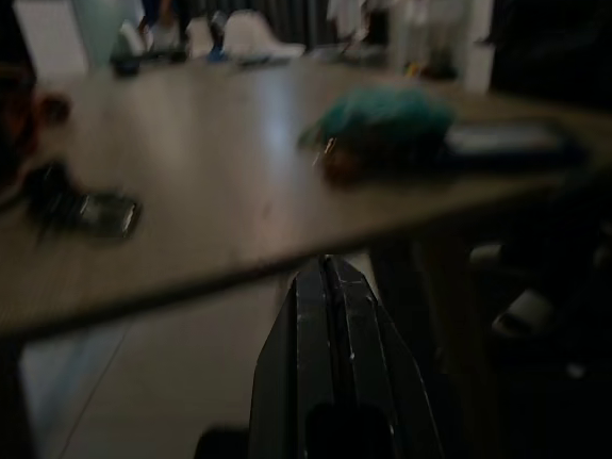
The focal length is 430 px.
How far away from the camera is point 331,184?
305 millimetres

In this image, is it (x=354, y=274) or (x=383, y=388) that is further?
(x=354, y=274)

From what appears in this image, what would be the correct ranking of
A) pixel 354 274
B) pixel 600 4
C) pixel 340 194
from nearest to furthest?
pixel 354 274
pixel 340 194
pixel 600 4

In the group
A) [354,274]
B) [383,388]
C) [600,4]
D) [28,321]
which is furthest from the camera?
[600,4]

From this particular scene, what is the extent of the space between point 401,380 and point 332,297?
0.022 m

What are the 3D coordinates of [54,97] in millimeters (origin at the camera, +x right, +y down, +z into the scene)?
(-351, -184, 567)

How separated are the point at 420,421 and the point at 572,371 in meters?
1.097

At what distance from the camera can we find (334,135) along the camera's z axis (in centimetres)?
32.9

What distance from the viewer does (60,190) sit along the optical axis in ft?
0.932

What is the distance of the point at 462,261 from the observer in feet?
1.438

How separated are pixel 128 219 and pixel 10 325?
0.097 metres

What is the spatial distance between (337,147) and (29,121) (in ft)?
1.130

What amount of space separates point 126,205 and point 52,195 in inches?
1.98

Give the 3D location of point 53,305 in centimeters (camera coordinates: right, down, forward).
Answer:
(-12.8, 3.8, 20.8)

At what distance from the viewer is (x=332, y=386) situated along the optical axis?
0.068 meters

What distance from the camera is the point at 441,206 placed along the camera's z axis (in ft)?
0.902

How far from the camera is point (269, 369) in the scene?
0.239 feet

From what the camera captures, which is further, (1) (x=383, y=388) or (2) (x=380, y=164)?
(2) (x=380, y=164)

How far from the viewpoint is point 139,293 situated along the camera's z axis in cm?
21.5

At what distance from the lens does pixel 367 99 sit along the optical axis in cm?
32.0

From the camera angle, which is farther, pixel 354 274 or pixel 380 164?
pixel 380 164

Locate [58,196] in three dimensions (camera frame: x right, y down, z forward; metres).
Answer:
(-0.171, -0.023, 0.282)
